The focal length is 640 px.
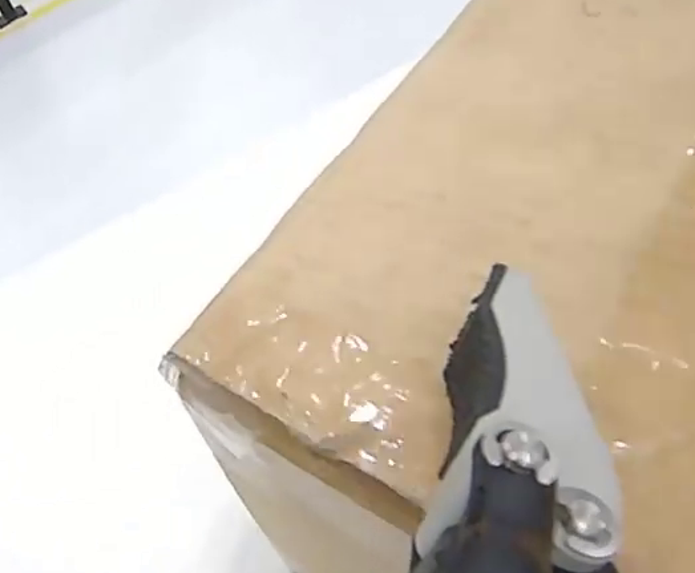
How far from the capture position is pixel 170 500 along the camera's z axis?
0.29 metres

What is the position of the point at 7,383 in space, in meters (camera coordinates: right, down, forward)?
(-0.199, 0.060, 0.348)

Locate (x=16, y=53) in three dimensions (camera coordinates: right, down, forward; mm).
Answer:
(-1227, -889, 2161)

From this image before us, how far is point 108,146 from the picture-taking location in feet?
5.42

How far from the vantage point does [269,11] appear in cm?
197.4

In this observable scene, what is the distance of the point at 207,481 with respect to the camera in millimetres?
299

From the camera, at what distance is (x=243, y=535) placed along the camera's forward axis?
0.924 feet

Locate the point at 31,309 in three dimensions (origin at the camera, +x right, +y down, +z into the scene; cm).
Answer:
(-20.3, 1.7, 38.5)

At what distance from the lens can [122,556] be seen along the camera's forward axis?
27.9cm

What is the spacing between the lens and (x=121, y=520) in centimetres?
28.9

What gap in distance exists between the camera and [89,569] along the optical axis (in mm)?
276

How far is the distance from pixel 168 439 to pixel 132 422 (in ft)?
0.08

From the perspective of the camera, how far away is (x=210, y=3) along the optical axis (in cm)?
207.7
